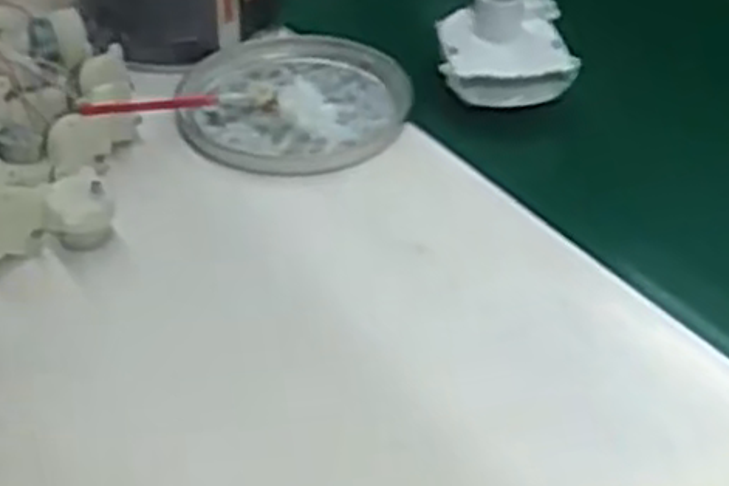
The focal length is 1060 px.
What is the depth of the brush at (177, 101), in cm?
59.4
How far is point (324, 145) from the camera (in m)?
0.61
